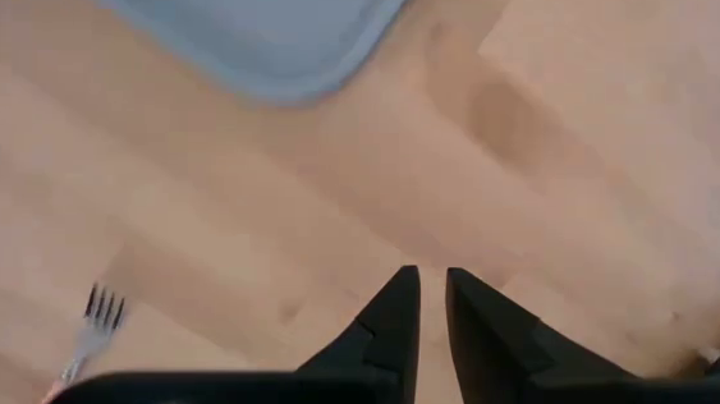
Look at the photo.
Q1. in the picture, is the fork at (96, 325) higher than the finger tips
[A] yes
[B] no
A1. [B]

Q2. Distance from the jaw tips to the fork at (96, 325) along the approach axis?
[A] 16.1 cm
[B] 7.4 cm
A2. [A]

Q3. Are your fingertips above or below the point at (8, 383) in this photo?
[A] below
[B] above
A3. [B]

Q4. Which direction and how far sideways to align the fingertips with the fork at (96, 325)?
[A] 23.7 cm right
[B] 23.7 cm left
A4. [B]

